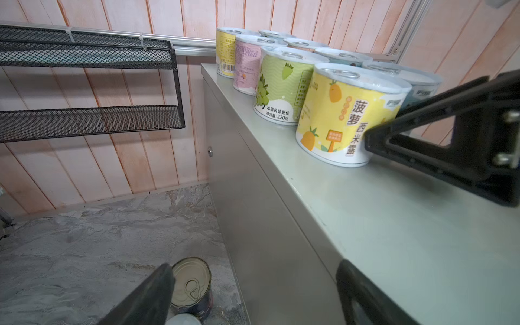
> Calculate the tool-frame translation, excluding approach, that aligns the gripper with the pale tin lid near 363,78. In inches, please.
3 in right, 3 in up
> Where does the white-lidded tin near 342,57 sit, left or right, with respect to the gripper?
Right
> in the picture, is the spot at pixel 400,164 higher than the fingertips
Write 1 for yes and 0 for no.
1
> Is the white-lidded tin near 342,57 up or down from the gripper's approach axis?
Up
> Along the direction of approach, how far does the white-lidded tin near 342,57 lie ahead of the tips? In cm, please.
About 19 cm
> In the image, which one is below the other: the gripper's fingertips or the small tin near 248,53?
The gripper's fingertips
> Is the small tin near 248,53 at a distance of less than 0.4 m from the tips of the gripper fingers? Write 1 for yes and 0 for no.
1
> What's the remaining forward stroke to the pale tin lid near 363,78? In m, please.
About 0.09 m
